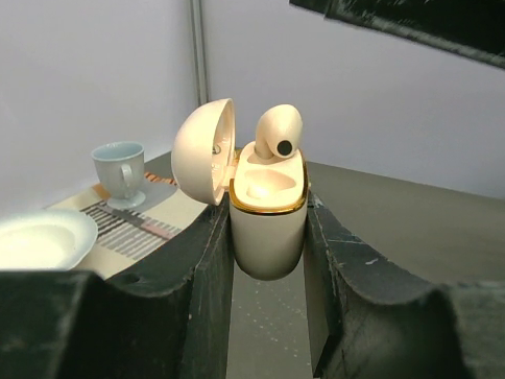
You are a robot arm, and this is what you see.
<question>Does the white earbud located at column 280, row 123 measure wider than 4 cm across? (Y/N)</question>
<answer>N.</answer>
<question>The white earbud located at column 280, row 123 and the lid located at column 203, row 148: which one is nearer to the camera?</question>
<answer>The lid.</answer>
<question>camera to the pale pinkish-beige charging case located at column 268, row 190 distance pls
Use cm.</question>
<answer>12.0 cm.</answer>
